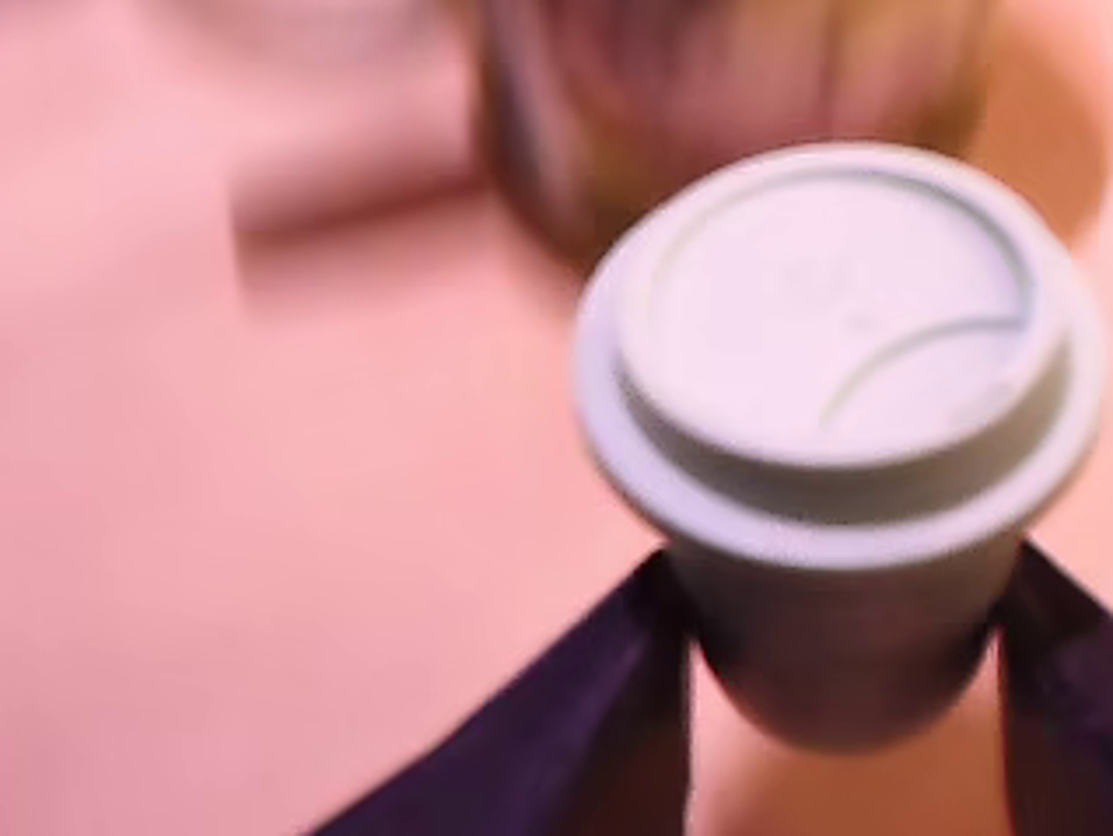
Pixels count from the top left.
Along the camera's viewing axis, the cup seen at column 845, row 351 is 10 cm out.
The breadth of the cup seen at column 845, row 351 is about 3 cm.
